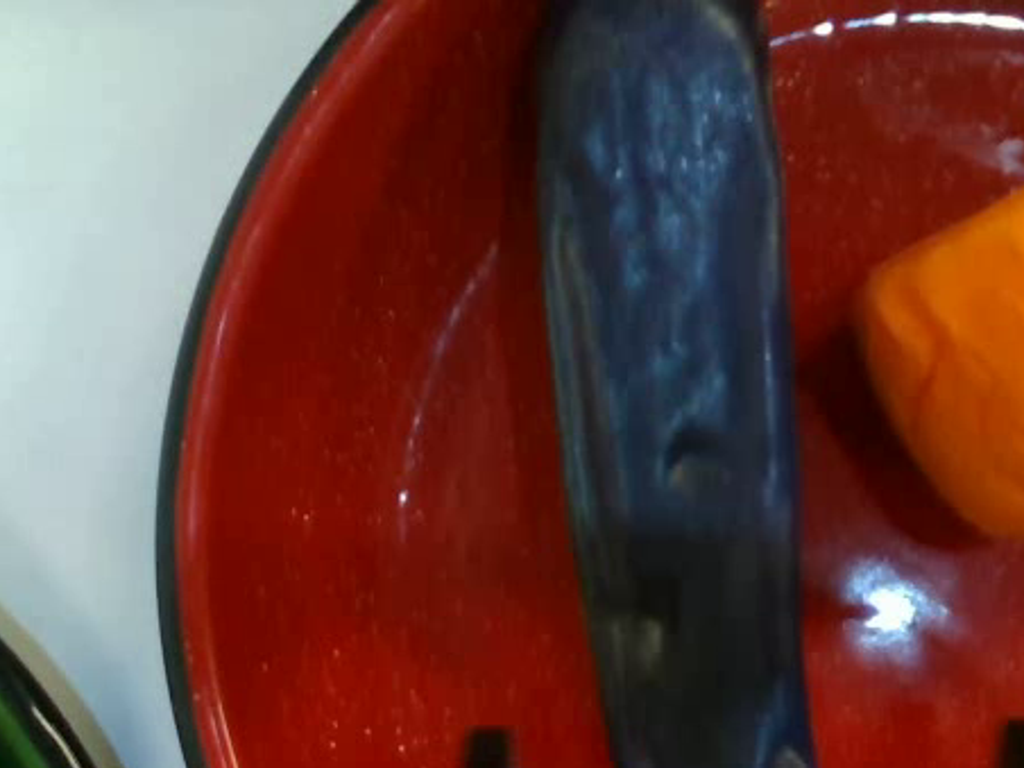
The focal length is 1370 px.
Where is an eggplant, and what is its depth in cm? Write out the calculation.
Location: (664, 259)
Opposite edges: (570, 509), (798, 492)
Size in the image = √((798 - 570)² + (509 - 492)²) = 229 px
Physical size ≈ 3.4 cm
Depth = focal length · physical size / size in the image = 1370 · 3.4 / 229 = 20.3 cm
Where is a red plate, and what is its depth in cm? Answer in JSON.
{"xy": [372, 601], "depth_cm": 23.7}
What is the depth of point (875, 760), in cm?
23.4
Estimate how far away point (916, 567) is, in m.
0.236
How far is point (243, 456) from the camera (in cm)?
21.1
